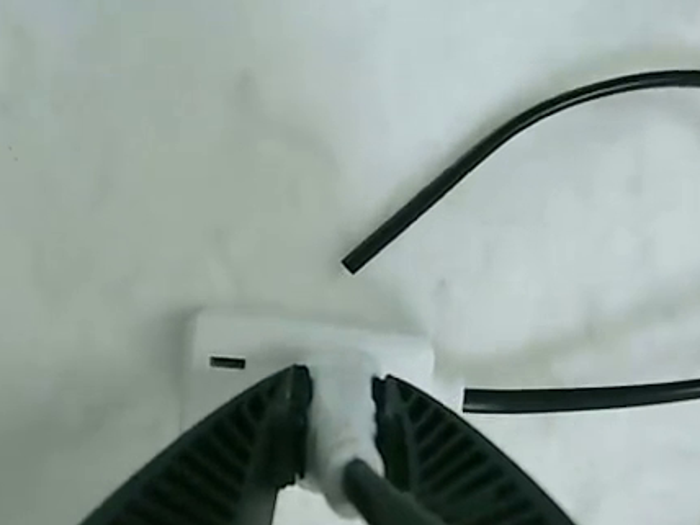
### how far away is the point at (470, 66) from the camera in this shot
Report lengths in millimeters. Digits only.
155

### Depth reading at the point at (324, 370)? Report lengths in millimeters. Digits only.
137

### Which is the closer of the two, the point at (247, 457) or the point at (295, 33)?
point at (247, 457)

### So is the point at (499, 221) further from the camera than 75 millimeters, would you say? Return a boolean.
True

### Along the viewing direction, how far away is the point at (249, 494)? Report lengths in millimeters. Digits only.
101

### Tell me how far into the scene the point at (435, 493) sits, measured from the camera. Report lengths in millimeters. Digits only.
99

